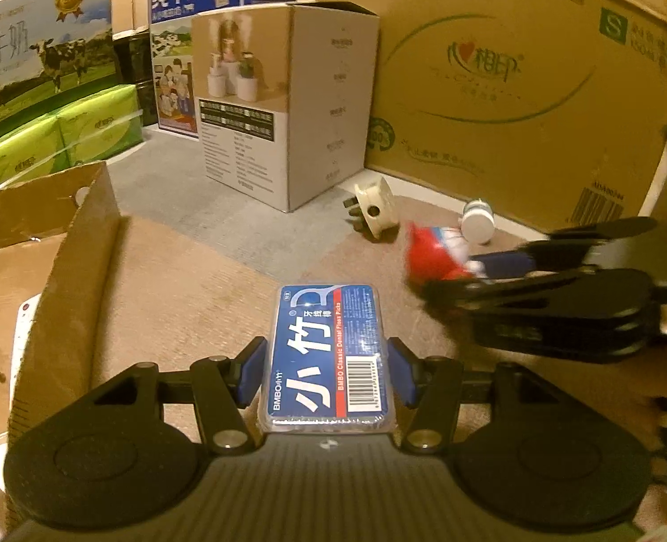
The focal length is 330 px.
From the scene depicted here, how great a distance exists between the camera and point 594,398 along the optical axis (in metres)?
0.162

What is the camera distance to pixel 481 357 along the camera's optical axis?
19.0cm

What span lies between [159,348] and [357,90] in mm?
279

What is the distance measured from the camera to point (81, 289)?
0.535ft

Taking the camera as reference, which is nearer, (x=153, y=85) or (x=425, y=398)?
(x=425, y=398)

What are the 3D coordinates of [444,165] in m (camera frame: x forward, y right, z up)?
(0.323, 0.117, 0.111)

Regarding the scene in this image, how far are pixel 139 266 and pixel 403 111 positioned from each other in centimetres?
28.9

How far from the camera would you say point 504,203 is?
12.14 inches

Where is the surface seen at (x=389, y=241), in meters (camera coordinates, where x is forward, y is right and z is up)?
(0.271, 0.046, 0.024)

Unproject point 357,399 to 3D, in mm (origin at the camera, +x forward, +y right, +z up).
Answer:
(116, 9, -47)

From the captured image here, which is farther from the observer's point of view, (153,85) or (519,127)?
(153,85)

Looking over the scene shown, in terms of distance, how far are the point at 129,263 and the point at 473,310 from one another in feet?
0.794

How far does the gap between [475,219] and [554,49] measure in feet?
0.592

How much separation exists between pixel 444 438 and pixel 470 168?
309 mm

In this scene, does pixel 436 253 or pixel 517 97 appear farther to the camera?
pixel 517 97

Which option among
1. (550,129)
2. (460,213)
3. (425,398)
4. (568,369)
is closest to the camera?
(425,398)

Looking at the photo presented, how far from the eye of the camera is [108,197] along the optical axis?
23.3cm

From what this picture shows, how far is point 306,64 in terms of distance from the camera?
216 millimetres

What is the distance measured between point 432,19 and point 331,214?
0.709ft

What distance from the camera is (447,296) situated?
171 mm

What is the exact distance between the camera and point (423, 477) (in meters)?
0.050

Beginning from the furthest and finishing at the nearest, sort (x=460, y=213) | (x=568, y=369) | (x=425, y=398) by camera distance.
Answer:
(x=460, y=213) > (x=568, y=369) > (x=425, y=398)

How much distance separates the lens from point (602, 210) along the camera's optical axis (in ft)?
0.818
